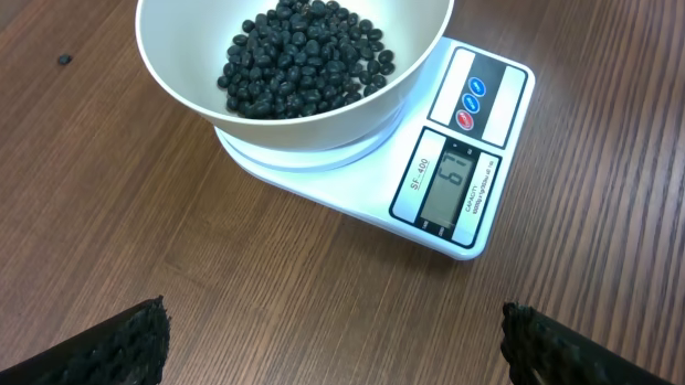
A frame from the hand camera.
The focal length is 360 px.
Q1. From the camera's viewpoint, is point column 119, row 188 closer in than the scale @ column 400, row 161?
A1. no

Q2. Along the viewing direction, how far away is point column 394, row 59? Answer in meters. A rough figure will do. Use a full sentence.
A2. From the viewpoint of this photo, point column 394, row 59 is 0.24 m away.

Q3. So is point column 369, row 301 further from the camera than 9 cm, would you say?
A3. yes

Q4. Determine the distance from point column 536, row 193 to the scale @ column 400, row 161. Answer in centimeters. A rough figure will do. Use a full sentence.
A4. The distance of point column 536, row 193 from the scale @ column 400, row 161 is about 10 cm.

